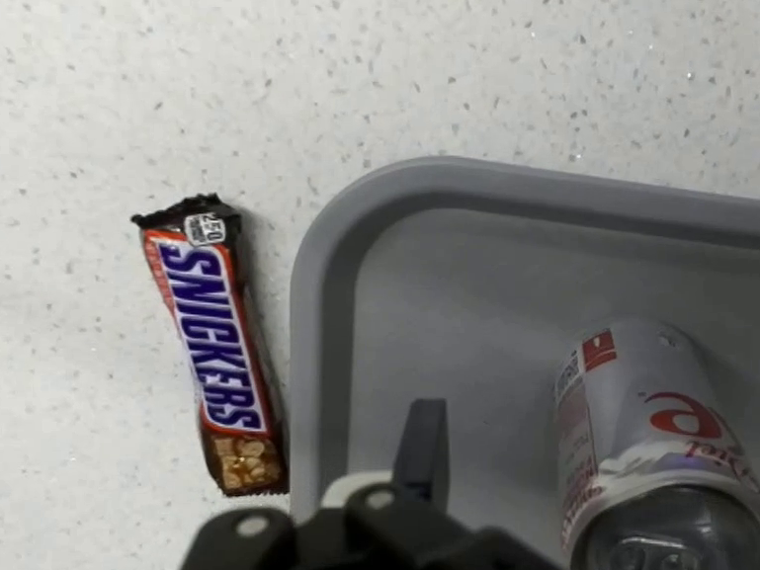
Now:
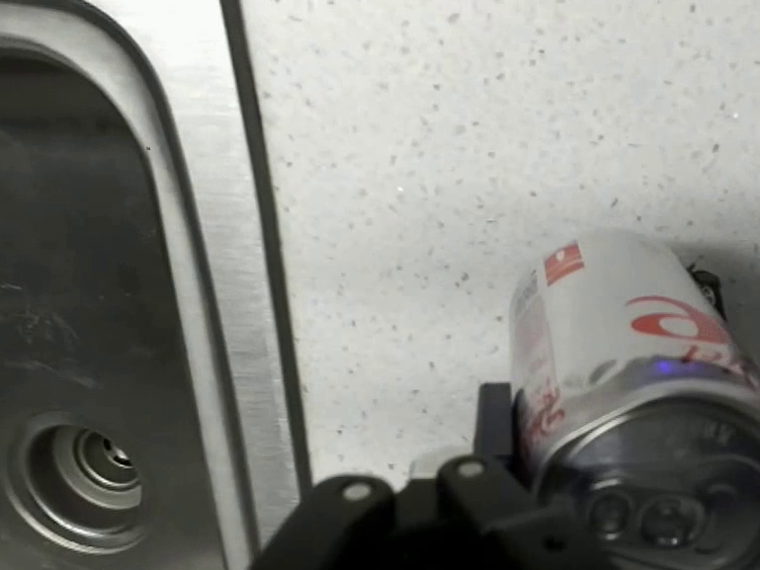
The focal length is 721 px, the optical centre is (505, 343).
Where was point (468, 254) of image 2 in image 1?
out of view
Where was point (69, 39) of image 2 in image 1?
out of view
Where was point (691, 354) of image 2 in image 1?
moved
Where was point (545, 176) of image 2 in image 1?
[85, 51]
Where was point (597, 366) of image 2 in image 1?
moved
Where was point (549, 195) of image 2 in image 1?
[89, 74]
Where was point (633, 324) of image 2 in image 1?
moved
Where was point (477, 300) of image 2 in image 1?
[1, 165]
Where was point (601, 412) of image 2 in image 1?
moved
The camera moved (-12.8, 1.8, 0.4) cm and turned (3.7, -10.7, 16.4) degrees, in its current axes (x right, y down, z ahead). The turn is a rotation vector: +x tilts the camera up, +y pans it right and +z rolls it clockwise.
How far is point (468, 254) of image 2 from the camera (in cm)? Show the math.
Same point in image 1: out of view, so can't triangulate
Depth by eye ≈ 28.2 cm
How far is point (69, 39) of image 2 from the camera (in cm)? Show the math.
Same point in image 1: out of view, so can't triangulate
Depth by eye ≈ 26.8 cm
